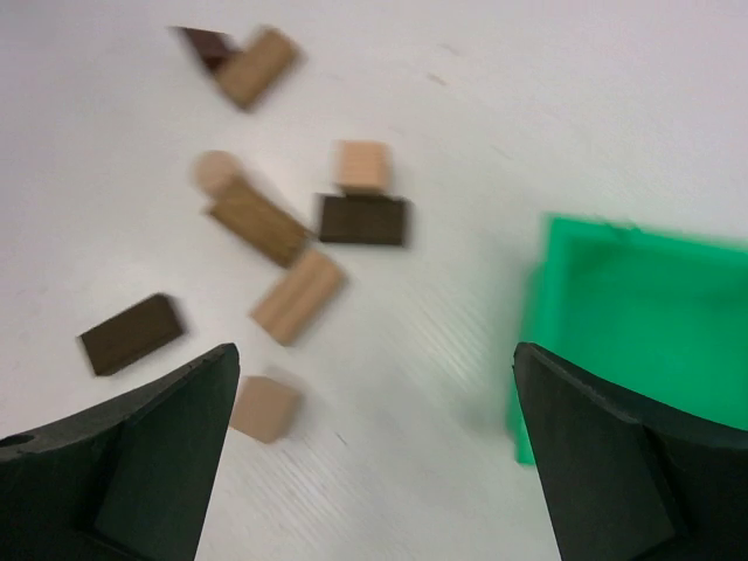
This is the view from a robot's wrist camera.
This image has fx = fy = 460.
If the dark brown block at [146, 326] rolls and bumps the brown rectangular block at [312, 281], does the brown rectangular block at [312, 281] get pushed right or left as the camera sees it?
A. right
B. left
A. right
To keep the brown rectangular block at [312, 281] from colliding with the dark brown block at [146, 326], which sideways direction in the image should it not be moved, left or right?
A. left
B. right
A. left
